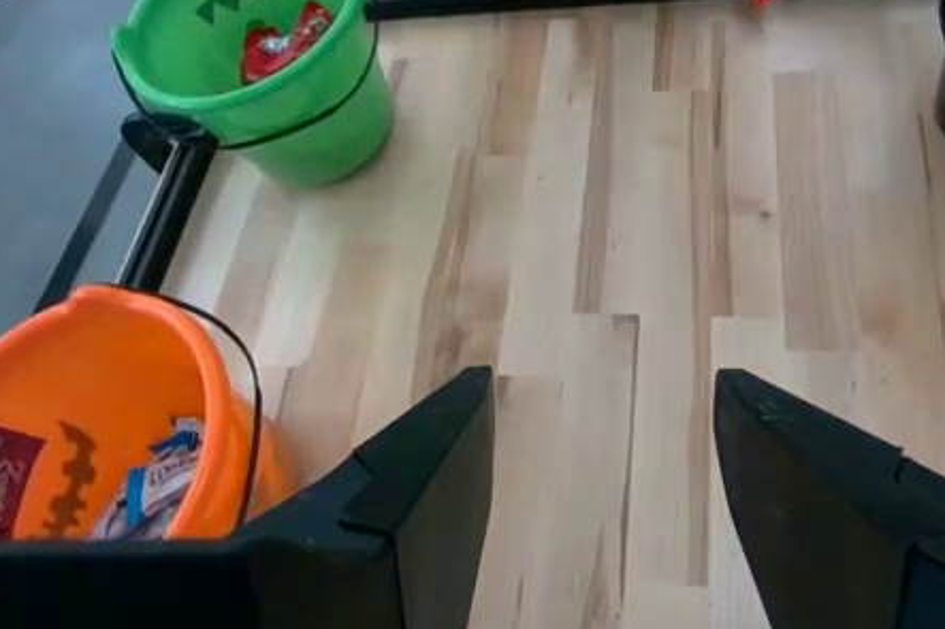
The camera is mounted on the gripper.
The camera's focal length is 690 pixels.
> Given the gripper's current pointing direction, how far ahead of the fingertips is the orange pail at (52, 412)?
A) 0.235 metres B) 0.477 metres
A
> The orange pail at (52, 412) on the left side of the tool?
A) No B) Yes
B
